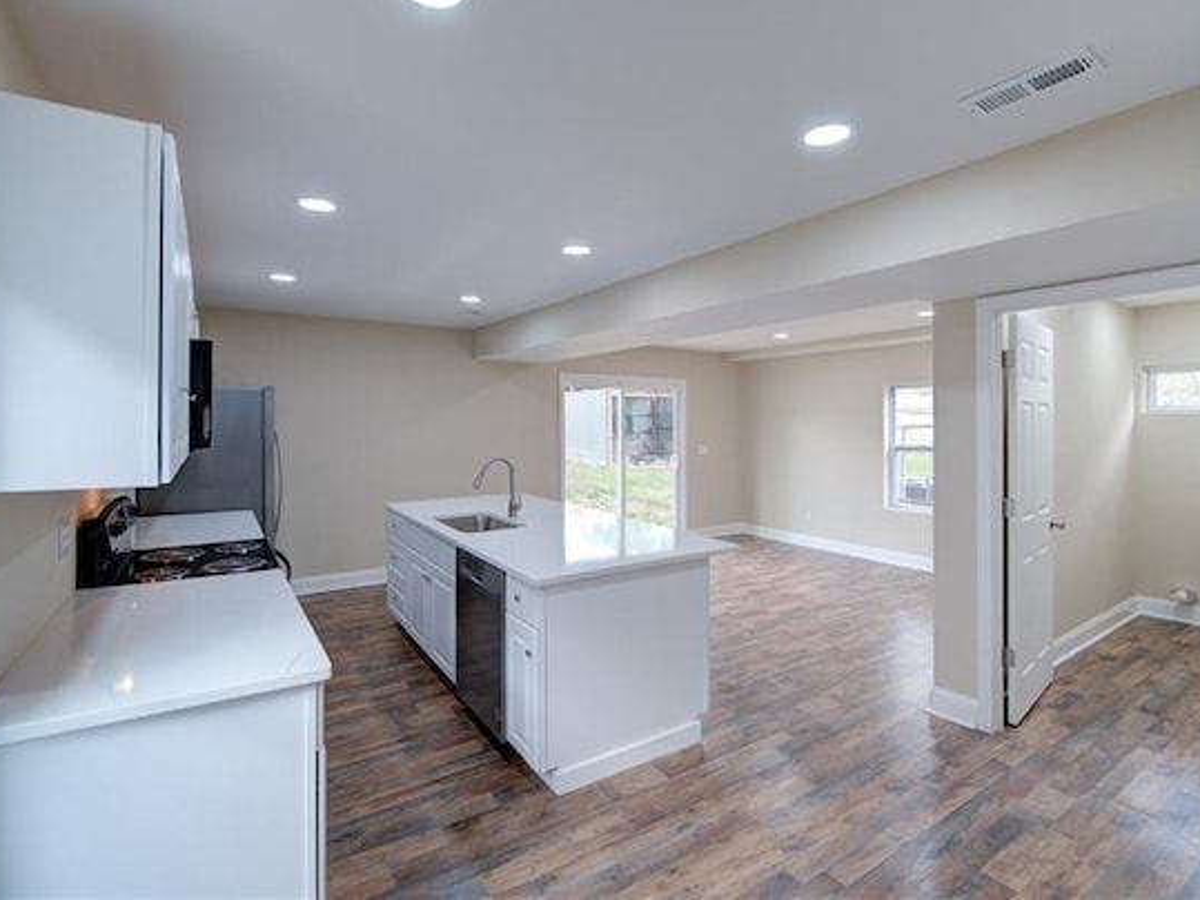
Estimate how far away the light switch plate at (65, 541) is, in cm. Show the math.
Edge pixels: (66, 517), (65, 558)
True size ≈ 13.7 cm
Size in pixels = √((66 - 65)² + (558 - 517)²) = 41 px
Focal length ≈ 610 px
Depth = focal length · true size / size in pixels = 610 · 13.7 / 41 = 203.8 cm
